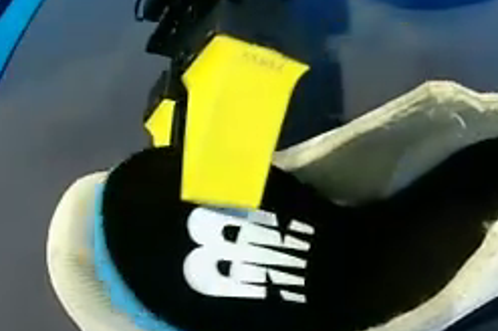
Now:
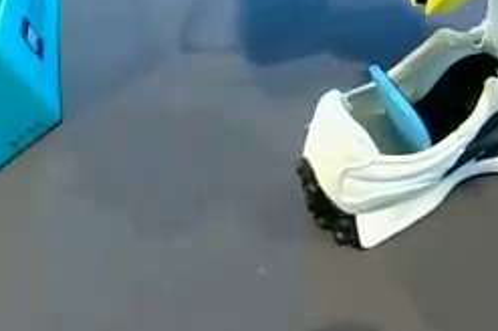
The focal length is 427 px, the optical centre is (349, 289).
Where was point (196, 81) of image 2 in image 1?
[120, 87]
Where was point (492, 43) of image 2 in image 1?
out of view
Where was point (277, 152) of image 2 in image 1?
hidden
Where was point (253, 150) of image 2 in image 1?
hidden
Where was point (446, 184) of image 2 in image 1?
out of view
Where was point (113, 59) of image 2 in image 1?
[68, 36]
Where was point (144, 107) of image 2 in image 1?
[55, 108]
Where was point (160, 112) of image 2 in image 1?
[65, 119]
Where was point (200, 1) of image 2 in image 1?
out of view
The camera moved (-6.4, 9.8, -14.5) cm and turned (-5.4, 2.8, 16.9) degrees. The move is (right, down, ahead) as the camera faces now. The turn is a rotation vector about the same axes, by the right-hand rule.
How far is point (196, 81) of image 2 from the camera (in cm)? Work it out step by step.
Match in image 1: (120, 87)
Lens distortion: too large to triangulate
Depth by eye ~ 38.1 cm
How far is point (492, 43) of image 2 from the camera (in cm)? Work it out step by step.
Match in image 1: out of view, so can't triangulate
Depth by eye ~ 25.9 cm
